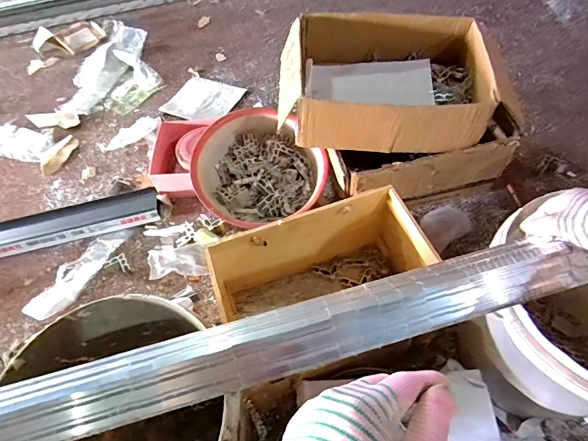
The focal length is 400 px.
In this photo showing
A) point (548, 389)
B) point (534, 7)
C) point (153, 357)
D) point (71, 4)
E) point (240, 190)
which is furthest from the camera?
point (71, 4)

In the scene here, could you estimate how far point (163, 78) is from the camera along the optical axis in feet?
4.54

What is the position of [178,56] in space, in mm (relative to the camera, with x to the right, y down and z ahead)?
(-424, -606, 1465)

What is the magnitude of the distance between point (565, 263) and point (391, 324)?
222 millimetres

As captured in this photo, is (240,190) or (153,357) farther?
(240,190)

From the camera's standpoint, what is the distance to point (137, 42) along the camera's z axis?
4.881 feet

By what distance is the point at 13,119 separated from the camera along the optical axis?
51.89 inches

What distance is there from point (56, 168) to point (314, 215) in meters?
0.86

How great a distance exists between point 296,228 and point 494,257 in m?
0.35

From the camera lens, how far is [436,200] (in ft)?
3.22

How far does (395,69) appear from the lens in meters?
0.90

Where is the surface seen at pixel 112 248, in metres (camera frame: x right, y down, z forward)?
(-0.443, 0.068, 0.988)

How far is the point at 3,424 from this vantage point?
410 mm

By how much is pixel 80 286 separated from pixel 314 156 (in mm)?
622

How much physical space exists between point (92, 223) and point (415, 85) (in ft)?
2.76

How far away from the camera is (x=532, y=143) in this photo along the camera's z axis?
1.04 metres

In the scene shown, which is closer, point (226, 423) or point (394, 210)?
point (226, 423)

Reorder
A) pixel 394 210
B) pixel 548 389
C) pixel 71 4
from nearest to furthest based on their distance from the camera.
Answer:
pixel 548 389
pixel 394 210
pixel 71 4

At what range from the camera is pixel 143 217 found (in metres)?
1.00

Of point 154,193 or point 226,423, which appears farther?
point 154,193

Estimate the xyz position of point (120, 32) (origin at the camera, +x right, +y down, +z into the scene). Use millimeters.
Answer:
(-661, -719, 1526)

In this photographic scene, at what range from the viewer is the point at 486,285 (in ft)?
1.50

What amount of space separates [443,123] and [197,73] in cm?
94.9
